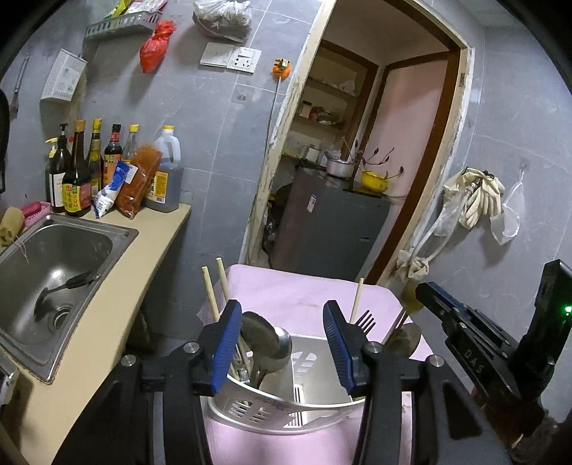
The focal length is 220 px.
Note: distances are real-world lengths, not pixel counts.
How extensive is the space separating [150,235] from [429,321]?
1138 millimetres

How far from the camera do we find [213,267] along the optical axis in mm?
827

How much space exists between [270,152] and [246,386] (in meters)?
0.657

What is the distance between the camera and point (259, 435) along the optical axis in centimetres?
19.6

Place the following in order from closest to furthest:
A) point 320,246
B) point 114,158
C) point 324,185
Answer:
point 114,158, point 324,185, point 320,246

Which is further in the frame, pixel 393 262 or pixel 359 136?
pixel 359 136

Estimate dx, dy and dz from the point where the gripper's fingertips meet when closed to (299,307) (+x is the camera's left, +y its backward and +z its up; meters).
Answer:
(-0.033, -0.286, -0.077)

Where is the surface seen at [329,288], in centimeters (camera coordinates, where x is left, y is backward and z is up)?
(-11.1, -50.8, -9.1)

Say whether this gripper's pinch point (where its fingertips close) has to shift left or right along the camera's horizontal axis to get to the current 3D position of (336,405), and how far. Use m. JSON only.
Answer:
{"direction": "right", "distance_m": 0.046}

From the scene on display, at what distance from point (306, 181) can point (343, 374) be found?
1.372 metres

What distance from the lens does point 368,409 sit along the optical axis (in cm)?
5.1

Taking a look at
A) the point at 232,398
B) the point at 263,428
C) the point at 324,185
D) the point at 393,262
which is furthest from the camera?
the point at 324,185

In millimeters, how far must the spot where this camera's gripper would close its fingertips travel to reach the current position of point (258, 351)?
71

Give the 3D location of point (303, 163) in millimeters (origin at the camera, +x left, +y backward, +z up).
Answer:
(-182, -1821, 750)

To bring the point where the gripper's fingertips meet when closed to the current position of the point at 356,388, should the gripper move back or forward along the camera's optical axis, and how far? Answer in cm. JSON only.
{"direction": "back", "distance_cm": 6.7}

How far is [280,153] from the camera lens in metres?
0.666

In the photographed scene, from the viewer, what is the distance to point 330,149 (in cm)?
190.4

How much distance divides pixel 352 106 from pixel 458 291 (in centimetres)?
182.6

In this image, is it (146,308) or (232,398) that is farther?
(146,308)

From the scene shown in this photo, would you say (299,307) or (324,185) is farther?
(324,185)

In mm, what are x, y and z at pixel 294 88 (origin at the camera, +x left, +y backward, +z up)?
(-36, -554, 503)

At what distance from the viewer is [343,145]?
182.8 centimetres

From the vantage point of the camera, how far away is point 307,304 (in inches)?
16.88

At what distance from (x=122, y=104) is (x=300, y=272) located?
1290mm

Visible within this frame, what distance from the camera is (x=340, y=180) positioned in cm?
133.8

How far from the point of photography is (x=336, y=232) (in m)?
1.277

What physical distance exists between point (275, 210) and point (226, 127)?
1.203 meters
